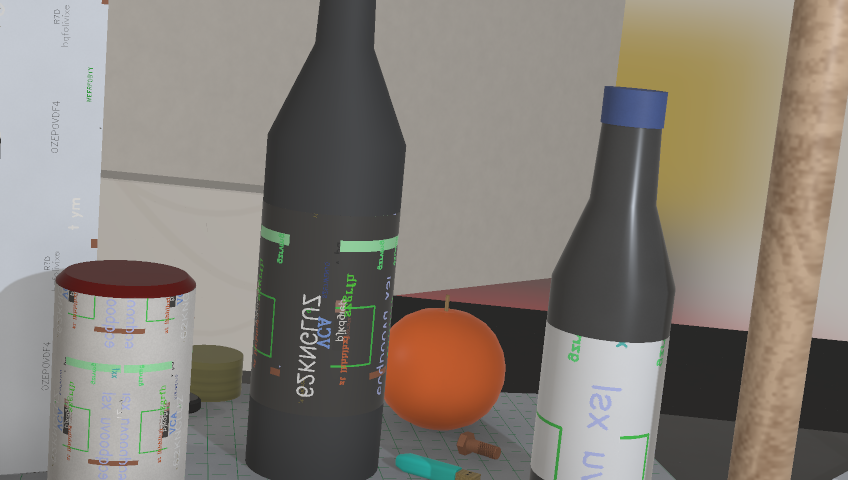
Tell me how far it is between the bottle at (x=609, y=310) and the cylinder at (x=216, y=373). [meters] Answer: My estimate is 0.32 metres.
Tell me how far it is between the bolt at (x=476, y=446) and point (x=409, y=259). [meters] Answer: My estimate is 4.50 metres.
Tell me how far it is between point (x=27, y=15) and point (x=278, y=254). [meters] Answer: My estimate is 0.17 metres.
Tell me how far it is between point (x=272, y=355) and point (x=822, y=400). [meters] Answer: My estimate is 3.85 metres.
